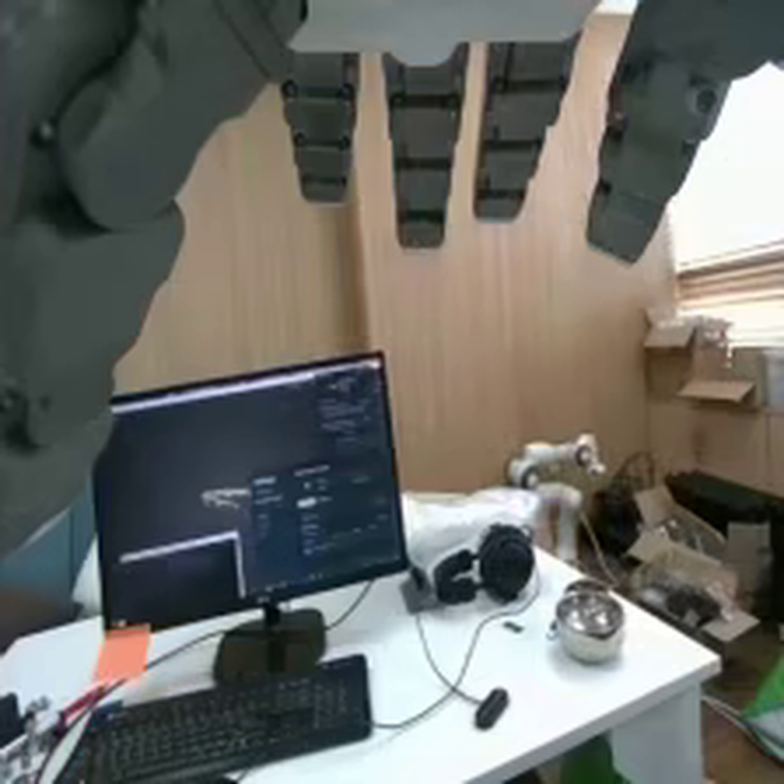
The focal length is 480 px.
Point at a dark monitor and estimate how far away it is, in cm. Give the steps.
Location: (225, 495)
Endpoints: (99, 519), (393, 470)
Size in pixels = sqrt((393 - 99)^2 + (519 - 470)^2) = 298 px
Physical size ≈ 52.7 cm
Distance = focal length * physical size / size in pixels = 480 * 52.7 / 298 = 84.9 cm
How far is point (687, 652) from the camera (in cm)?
74.5
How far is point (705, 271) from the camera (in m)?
3.055
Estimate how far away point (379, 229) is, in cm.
249.7
